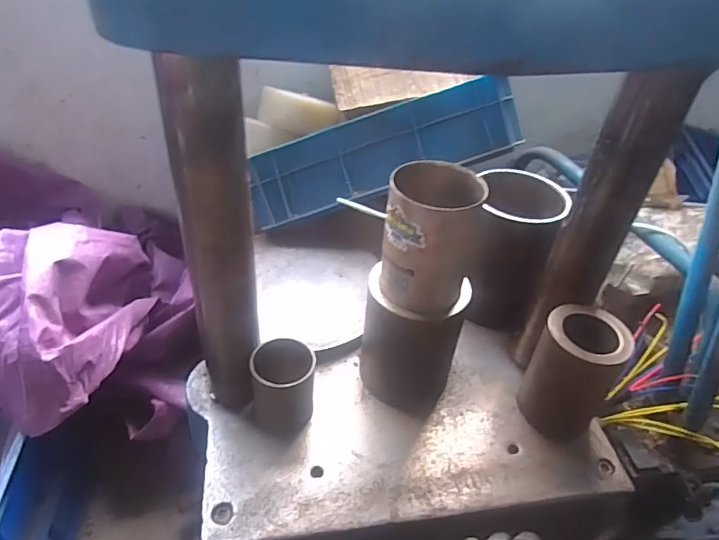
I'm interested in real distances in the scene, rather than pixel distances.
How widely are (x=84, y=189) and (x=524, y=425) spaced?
87.9cm

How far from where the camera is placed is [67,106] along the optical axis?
3.120 feet

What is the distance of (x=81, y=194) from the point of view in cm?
97.2

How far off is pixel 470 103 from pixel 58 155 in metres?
0.777

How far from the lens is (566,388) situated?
583 millimetres

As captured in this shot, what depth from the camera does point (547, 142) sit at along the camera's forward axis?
3.072 ft

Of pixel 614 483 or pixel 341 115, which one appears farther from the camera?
pixel 341 115

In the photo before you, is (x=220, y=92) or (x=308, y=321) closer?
(x=220, y=92)

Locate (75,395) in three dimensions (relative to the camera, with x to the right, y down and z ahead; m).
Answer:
(-0.377, 0.166, 0.677)

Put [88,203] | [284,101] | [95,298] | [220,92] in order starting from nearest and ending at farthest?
[220,92] → [95,298] → [284,101] → [88,203]

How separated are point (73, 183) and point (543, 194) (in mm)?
840

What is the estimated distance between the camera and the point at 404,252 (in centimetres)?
49.4

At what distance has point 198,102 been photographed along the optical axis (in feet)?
1.265

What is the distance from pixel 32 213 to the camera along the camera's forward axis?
0.964 metres

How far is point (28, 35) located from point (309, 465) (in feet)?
2.844

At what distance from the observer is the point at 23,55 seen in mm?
895

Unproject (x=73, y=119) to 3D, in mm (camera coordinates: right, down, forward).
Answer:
(-540, -284, 962)

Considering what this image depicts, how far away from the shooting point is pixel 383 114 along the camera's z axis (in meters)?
0.769

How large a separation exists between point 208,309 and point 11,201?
0.679 m

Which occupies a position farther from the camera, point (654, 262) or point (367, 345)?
point (654, 262)

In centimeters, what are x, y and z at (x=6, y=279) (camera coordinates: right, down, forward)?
(-47.5, 1.3, 68.6)

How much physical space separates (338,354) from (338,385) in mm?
49

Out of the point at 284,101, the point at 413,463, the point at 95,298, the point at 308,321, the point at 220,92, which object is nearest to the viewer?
the point at 220,92
